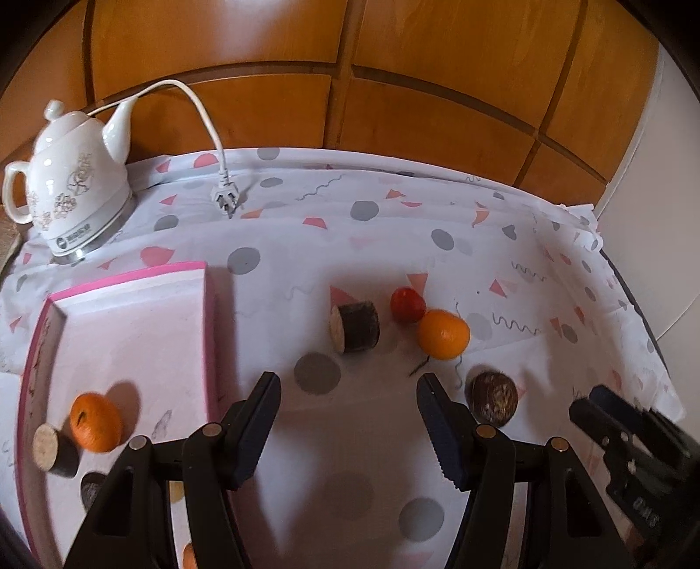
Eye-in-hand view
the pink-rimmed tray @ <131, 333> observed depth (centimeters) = 16
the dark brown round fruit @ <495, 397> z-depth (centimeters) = 16
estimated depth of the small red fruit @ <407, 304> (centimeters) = 20
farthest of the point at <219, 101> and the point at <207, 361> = point at <219, 101>
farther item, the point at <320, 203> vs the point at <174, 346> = point at <320, 203>
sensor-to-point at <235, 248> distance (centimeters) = 22
